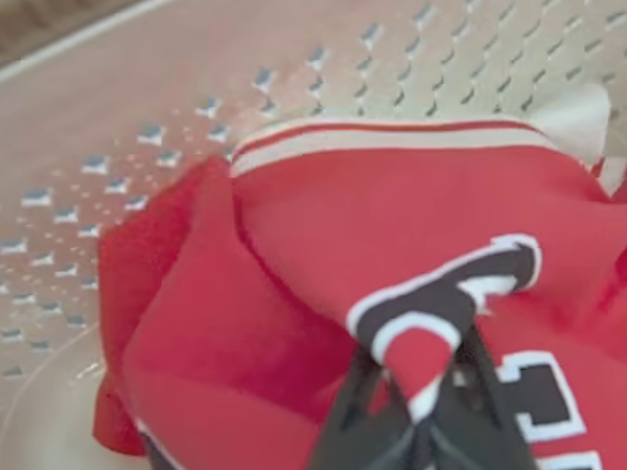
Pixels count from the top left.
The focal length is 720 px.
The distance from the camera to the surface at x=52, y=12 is 11.2 centimeters.
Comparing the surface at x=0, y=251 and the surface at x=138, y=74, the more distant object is the surface at x=0, y=251.
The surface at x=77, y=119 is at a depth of 13.9 centimeters.
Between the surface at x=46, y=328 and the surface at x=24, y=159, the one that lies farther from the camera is the surface at x=46, y=328.
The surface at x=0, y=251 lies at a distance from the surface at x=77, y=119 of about 4.1 centimeters.
